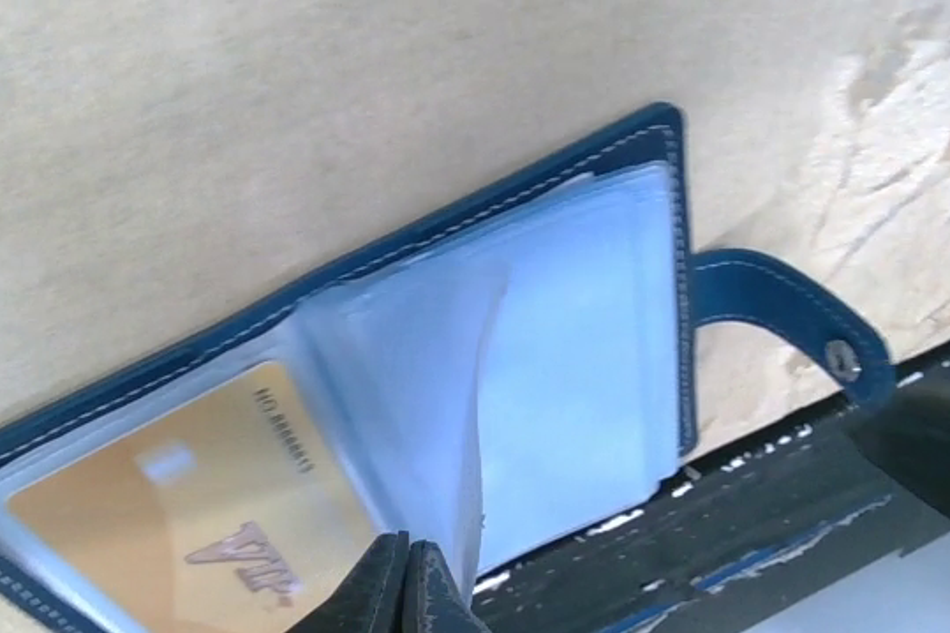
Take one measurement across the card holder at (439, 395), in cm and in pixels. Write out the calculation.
Actual size ≈ 17.3 cm
Edge pixels: (33, 614), (761, 254)
Apparent size = √((761 - 33)² + (614 - 254)²) = 812 px
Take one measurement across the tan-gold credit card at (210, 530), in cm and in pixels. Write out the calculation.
Actual size ≈ 5.4 cm
Edge pixels: (105, 592), (335, 459)
Apparent size = √((335 - 105)² + (592 - 459)²) = 266 px
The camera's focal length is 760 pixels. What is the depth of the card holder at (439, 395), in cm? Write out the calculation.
Depth = focal length · actual size / apparent size = 760 · 17.3 / 812 = 16.2 cm
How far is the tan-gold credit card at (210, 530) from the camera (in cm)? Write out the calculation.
Depth = focal length · actual size / apparent size = 760 · 5.4 / 266 = 15.4 cm
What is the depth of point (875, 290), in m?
0.214
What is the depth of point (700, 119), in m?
0.150
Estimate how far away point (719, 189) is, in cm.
16.4
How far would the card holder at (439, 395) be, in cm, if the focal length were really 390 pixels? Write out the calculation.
Depth = focal length · actual size / apparent size = 390 · 17.3 / 812 = 8.3 cm
